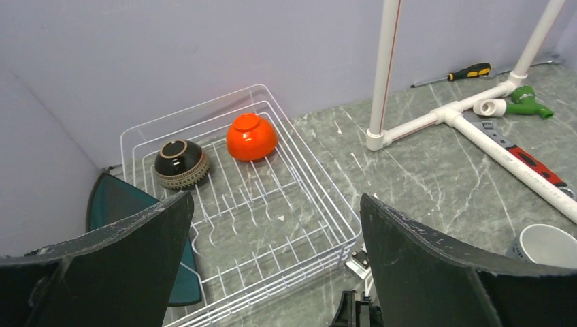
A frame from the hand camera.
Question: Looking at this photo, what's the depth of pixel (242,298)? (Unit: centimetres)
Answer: 43.3 cm

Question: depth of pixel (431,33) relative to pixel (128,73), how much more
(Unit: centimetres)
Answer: 9.3 cm

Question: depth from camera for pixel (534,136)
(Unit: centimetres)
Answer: 59.0 cm

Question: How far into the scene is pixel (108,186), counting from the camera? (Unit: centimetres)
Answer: 39.1 cm

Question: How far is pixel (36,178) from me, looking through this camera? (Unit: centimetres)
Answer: 50.1 cm

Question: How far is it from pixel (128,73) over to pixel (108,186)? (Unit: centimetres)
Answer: 27.4 cm

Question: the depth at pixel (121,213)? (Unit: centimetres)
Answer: 38.4 cm

